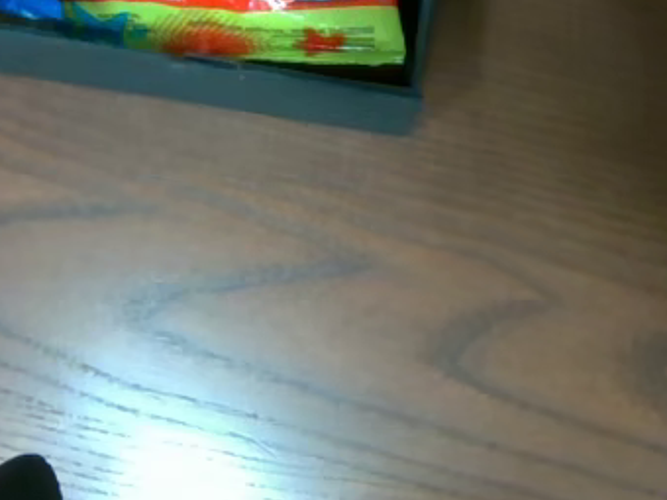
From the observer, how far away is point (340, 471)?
11.41 inches

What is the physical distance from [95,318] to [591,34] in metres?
0.259

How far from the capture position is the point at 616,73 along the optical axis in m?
0.287

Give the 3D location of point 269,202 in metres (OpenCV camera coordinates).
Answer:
(-0.028, -0.021, 0.290)

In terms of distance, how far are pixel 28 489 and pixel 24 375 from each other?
22.8cm

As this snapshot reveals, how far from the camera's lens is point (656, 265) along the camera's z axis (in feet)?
0.941

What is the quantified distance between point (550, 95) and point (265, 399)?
0.190 meters

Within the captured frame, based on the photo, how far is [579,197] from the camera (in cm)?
28.7

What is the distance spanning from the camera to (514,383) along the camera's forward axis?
288 mm

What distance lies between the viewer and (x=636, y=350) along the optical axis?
0.287m

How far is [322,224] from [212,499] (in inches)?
5.35

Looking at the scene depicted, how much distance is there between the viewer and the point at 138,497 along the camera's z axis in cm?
29.2

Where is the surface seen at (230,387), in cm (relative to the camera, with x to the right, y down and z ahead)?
(-4.7, 6.3, 29.1)

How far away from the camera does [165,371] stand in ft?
0.955

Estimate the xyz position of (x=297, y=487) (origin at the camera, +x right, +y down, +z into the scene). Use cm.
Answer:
(-1.6, 10.9, 29.0)

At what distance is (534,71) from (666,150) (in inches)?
2.79

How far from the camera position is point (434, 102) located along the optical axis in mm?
288

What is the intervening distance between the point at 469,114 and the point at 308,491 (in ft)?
0.615
